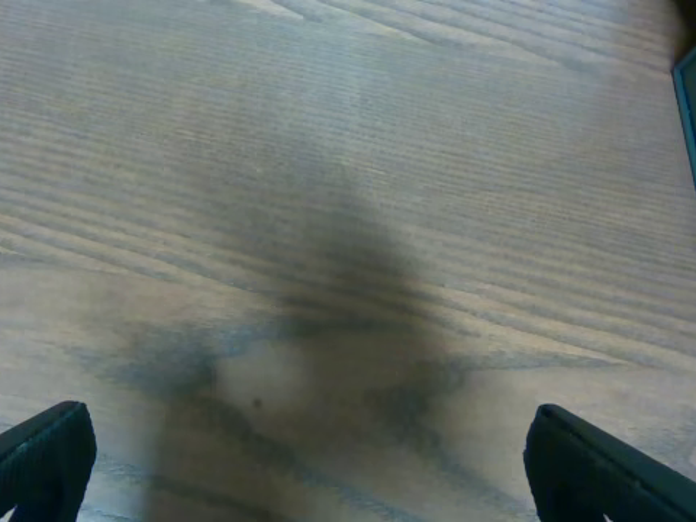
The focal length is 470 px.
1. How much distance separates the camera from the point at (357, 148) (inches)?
9.6in
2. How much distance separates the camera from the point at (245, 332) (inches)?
7.6in
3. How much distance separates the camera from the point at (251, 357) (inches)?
7.5in
